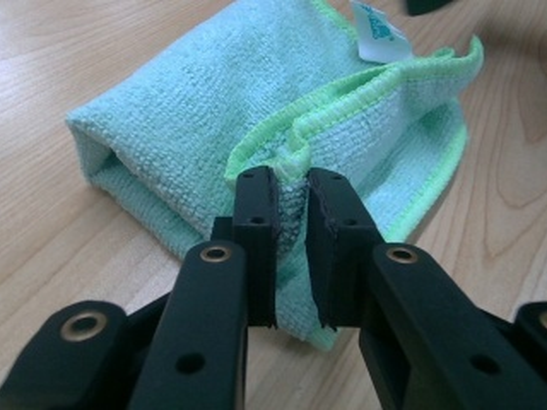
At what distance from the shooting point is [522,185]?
0.520 feet

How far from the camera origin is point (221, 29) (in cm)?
13.7

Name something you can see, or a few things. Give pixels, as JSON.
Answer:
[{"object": "folded mint-green microfibre cloth", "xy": [262, 111]}]

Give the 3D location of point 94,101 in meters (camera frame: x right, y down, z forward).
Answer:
(-0.051, -0.030, 0.105)

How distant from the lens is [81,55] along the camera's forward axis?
0.181 m

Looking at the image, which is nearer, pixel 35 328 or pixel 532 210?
pixel 35 328

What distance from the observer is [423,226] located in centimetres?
14.4

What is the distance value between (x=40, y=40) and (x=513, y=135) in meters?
0.237

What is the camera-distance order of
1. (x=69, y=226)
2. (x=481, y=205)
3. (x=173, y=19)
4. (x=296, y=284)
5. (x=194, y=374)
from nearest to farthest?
(x=194, y=374) < (x=296, y=284) < (x=69, y=226) < (x=481, y=205) < (x=173, y=19)

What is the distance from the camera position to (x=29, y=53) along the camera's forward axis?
0.179m

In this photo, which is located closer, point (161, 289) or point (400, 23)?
point (161, 289)

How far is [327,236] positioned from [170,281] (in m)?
0.064

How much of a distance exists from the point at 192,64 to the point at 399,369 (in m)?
0.105

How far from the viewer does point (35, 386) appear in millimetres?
47

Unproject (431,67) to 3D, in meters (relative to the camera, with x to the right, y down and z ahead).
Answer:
(0.056, -0.049, 0.133)

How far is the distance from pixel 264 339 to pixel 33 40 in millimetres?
187

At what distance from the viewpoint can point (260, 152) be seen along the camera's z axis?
0.362ft

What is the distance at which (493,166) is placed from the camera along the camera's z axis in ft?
0.537
